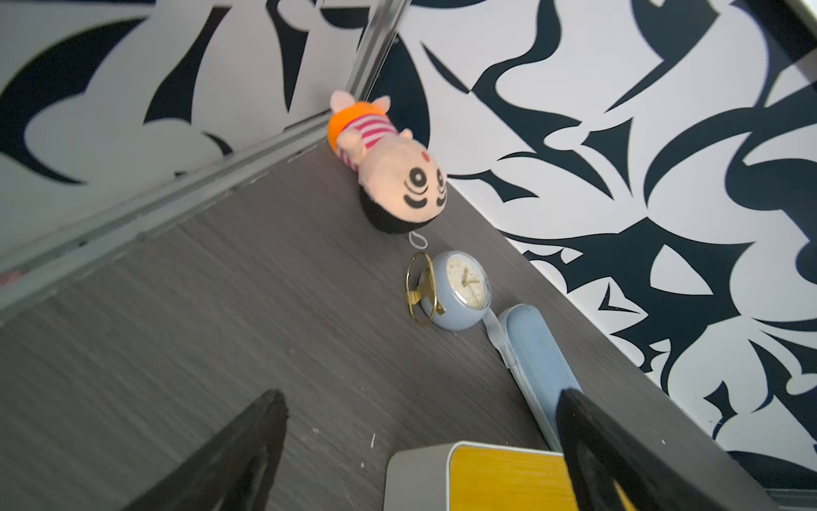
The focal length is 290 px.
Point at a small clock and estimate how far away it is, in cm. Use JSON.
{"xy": [452, 293], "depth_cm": 31.1}
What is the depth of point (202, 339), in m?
0.218
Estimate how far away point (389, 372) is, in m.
0.285
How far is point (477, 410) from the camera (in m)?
0.318
